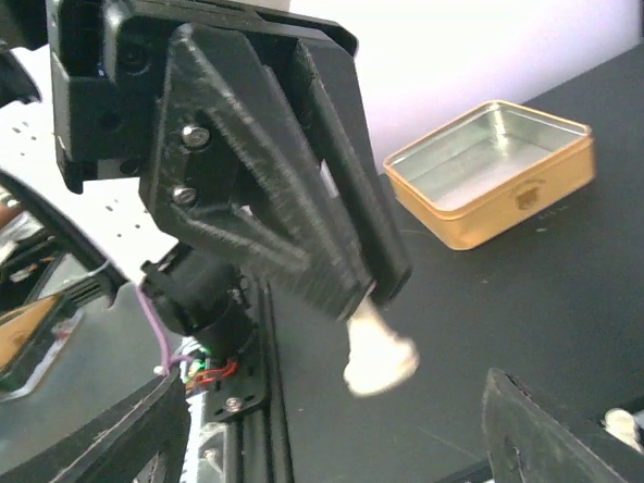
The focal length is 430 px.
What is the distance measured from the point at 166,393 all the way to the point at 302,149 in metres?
0.06

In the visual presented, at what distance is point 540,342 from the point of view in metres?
0.34

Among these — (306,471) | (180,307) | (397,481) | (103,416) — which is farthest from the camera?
(180,307)

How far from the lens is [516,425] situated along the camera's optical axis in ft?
0.25

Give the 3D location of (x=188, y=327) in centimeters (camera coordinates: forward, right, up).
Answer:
(42.5, -13.3, -8.7)

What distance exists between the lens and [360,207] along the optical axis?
0.374 feet

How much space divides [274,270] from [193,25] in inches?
2.56

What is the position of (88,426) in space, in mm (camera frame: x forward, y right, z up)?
(67, -37, -30)

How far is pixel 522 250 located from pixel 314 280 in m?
0.39

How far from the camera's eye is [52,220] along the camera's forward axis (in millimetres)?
684

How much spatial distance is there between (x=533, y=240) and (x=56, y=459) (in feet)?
1.49

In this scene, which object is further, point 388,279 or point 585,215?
point 585,215

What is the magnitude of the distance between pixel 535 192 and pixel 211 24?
0.42 m

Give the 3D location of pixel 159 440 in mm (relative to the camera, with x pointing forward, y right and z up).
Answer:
(80, -31, -38)

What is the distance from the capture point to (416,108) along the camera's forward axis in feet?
2.34

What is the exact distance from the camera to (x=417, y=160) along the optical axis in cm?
60.2

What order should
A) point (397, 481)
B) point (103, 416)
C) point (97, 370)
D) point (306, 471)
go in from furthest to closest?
1. point (97, 370)
2. point (306, 471)
3. point (397, 481)
4. point (103, 416)

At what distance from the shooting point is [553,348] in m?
0.34

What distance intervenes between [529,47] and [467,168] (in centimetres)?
26.7

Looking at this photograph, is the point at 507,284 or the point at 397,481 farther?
the point at 507,284

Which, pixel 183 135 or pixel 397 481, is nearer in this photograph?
pixel 183 135

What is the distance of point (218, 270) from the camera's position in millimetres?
424

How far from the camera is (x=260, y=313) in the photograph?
1.712 feet
